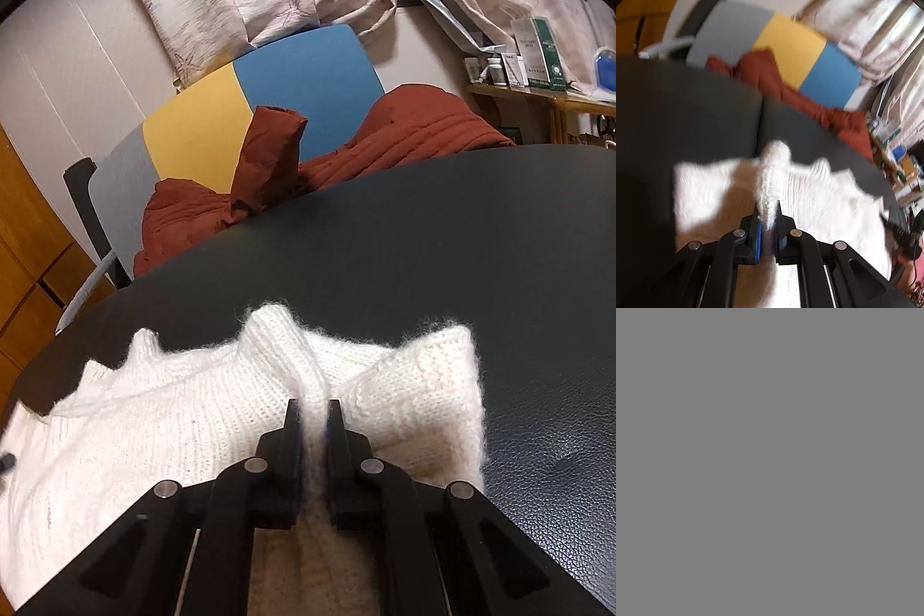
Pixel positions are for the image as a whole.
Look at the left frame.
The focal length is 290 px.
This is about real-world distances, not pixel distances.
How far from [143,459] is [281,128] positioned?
0.359 meters

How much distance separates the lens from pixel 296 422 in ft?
0.325

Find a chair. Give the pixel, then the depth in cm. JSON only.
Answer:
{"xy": [305, 90], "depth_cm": 66.3}

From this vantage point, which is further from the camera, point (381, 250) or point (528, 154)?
point (528, 154)

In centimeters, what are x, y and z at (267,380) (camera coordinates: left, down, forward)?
(1.9, 3.4, 13.1)

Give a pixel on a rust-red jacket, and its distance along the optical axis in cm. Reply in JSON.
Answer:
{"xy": [409, 133], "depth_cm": 36.6}

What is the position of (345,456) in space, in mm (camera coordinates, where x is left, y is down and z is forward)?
(-11, 45, 80)

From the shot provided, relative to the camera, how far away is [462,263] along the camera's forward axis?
6.70 inches

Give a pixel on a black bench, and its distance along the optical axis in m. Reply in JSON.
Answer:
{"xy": [528, 284], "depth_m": 0.138}

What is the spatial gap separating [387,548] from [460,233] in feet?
0.678

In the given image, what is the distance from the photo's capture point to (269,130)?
0.312 metres

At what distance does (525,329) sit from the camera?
0.395 ft

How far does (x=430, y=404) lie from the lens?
0.091 metres

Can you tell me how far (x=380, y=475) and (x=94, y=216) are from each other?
138.7 cm

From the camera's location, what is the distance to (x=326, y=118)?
70.1cm

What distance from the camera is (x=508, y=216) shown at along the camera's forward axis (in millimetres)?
185

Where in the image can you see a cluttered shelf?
(565,90)

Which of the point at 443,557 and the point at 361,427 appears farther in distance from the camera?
the point at 361,427

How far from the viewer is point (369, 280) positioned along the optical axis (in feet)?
0.633

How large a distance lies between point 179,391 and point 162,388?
23mm

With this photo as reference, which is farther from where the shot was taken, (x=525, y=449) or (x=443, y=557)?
(x=525, y=449)
